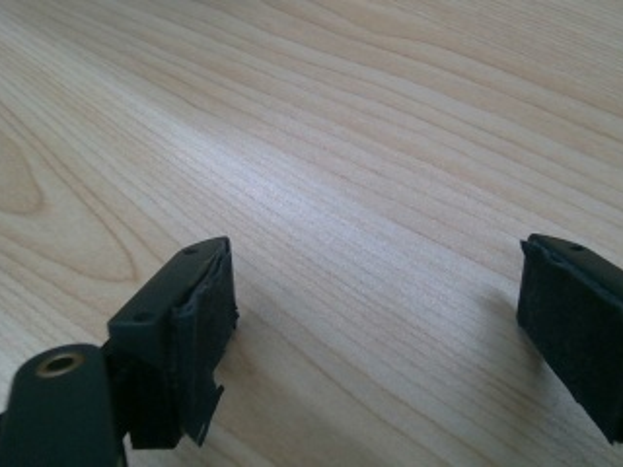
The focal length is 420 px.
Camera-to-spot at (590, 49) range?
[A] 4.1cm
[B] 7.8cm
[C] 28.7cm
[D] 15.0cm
[D]
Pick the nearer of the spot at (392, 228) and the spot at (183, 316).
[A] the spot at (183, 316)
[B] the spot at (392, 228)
[A]
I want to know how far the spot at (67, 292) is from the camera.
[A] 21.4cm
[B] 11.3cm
[B]
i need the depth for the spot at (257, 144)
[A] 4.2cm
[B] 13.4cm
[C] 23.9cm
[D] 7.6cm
[B]
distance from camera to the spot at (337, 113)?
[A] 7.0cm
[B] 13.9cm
[B]
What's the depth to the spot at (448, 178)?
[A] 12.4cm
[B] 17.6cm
[A]
